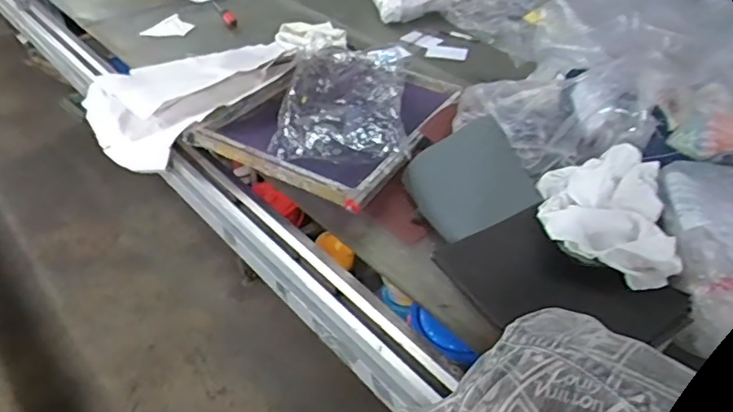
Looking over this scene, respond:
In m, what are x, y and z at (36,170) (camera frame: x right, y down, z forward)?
(-1.248, -0.134, 2.198)

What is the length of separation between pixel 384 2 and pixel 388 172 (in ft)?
2.377

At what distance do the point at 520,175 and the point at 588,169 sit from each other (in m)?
0.111

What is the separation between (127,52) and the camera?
1.572 meters

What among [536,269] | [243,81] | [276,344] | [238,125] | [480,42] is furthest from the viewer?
[276,344]

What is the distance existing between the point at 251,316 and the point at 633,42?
1237 millimetres

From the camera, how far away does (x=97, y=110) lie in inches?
51.73

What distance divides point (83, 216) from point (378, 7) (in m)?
1.298

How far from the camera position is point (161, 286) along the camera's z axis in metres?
1.858

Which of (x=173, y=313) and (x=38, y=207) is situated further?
(x=38, y=207)

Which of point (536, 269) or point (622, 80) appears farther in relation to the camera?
point (622, 80)

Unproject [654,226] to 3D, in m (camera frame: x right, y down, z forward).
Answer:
(0.391, 0.028, 0.790)

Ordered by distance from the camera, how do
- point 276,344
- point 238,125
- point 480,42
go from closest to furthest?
point 238,125 → point 480,42 → point 276,344

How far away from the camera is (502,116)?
103.2 cm

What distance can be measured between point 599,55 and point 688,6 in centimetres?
22.9

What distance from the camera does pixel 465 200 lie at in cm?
95.0

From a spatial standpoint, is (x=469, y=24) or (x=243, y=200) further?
(x=469, y=24)

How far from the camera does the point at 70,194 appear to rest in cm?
213.5

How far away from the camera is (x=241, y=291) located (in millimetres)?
1906

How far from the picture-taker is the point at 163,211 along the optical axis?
6.858 ft

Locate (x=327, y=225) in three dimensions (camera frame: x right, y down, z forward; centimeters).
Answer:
(-7.0, 3.6, 105.0)

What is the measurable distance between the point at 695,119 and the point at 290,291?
2.492ft

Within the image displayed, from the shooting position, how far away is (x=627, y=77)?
95.8 centimetres
